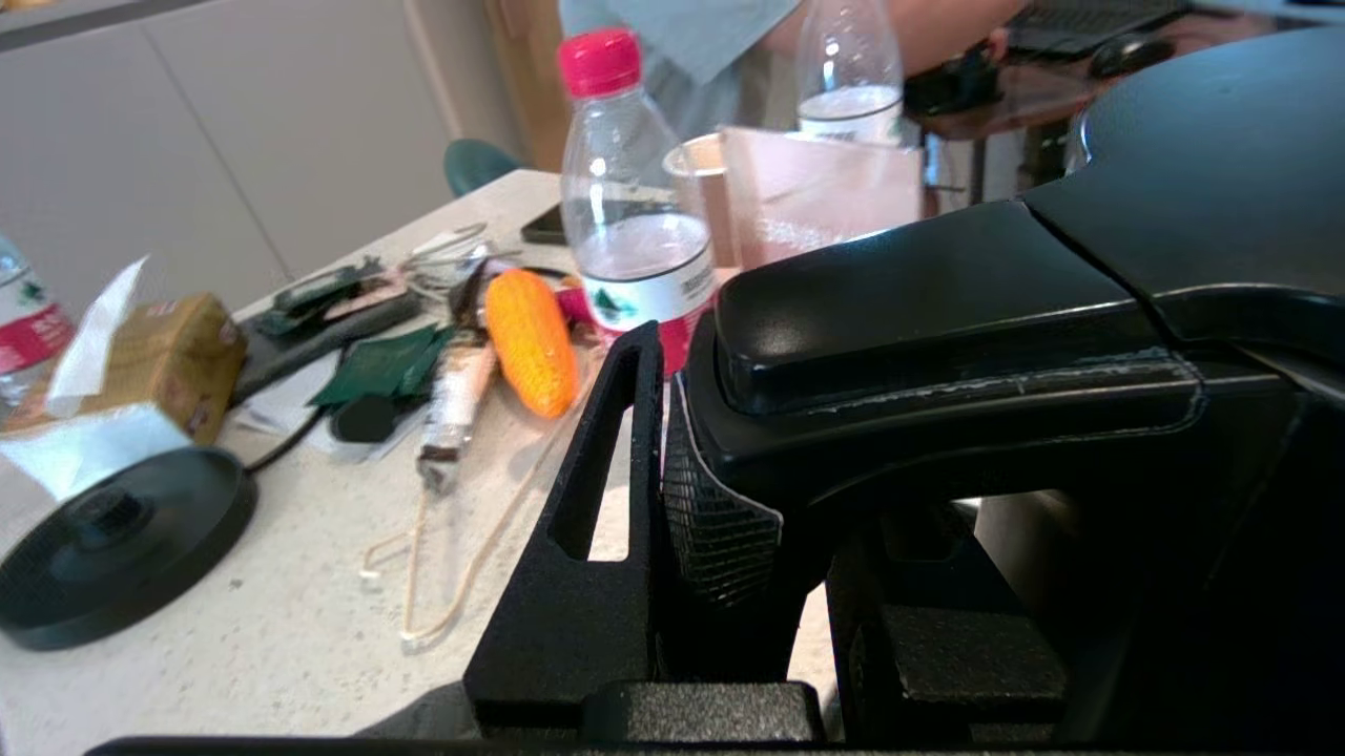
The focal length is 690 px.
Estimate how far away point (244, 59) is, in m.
1.48
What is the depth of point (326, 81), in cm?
161.4
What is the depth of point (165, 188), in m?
1.42
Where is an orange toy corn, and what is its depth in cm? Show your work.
Position in the image: (525, 323)
Edge pixels: (498, 356), (566, 331)
Apparent span = sqrt((566 - 498)**2 + (356 - 331)**2) = 72 px
Actual span ~ 4.6 cm
Distance from the camera = focal length * actual span / apparent span = 690 * 4.6 / 72 = 44.1 cm
